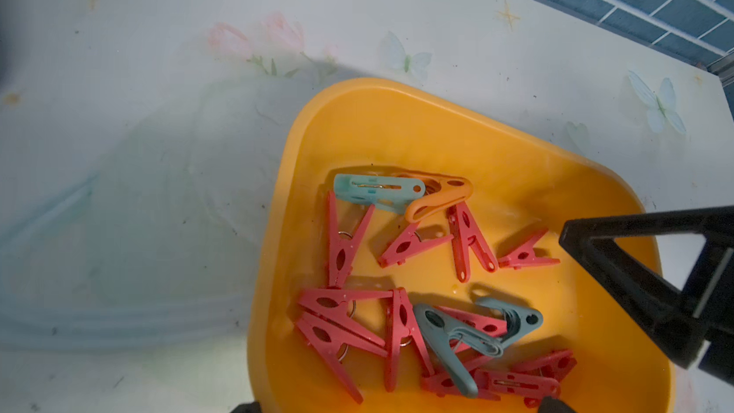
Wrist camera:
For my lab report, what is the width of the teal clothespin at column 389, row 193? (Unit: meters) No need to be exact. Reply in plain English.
About 0.02 m.
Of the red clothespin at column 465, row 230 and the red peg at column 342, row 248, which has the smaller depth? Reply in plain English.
The red peg.
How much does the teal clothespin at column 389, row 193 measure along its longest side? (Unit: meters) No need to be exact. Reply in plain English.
Roughly 0.06 m.
